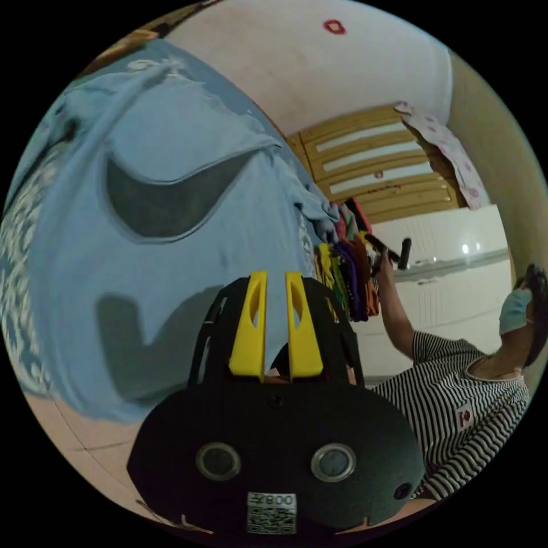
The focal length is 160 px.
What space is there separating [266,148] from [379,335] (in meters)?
1.71

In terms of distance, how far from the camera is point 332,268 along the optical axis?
699 millimetres

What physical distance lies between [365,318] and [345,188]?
1.48 m

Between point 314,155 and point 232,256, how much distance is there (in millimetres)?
2087

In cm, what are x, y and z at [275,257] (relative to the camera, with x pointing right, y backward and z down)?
(0.3, -41.3, -5.6)

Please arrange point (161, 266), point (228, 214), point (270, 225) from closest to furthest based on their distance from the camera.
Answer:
point (161, 266)
point (228, 214)
point (270, 225)

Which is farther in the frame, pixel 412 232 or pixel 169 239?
pixel 412 232

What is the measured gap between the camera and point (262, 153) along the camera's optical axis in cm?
42.0

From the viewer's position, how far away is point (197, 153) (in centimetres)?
22.8

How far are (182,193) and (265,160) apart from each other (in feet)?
1.14

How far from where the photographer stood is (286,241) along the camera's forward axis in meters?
0.47

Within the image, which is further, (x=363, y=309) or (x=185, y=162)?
(x=363, y=309)

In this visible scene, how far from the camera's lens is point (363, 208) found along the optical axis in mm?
1394

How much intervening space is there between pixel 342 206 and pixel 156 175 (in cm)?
115.2

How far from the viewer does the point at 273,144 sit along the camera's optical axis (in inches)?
17.37

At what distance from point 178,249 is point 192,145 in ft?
0.70

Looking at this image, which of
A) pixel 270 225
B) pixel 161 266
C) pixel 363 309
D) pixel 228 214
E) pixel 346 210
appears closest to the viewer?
pixel 161 266

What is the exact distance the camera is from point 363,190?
1384 mm

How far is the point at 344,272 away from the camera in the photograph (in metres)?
0.67

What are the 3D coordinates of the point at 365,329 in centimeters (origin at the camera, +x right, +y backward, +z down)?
(90.5, -141.3, 50.3)

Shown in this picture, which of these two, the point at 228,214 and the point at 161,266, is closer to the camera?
the point at 161,266

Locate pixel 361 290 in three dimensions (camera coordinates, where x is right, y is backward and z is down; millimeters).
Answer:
(367, -623, 49)

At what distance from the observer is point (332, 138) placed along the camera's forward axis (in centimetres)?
148.2
